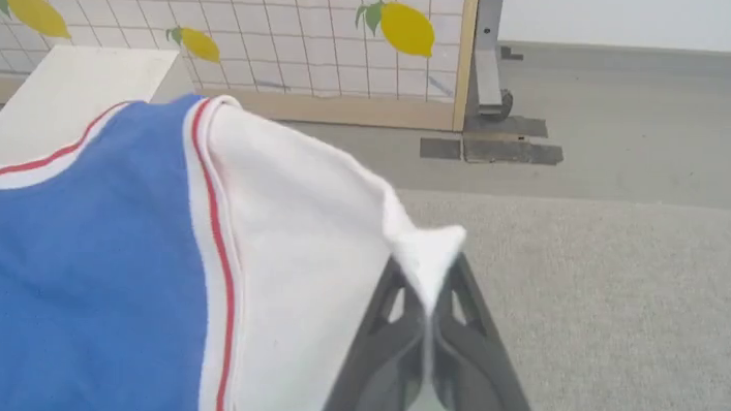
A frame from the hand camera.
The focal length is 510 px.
Okay, how far behind the spot at column 635, row 298 does the spot at column 603, row 30 sit? Answer: 0.591 m
Is the spot at column 503, row 162 nearer the camera than the spot at column 657, row 398, or is it the reverse? Answer: The spot at column 657, row 398
Please give distance of the spot at column 635, row 298 from the spot at column 503, row 162. Answer: 0.571 m
Out of the spot at column 356, row 10 and the spot at column 628, row 104, which one is the farther away? Answer: The spot at column 628, row 104
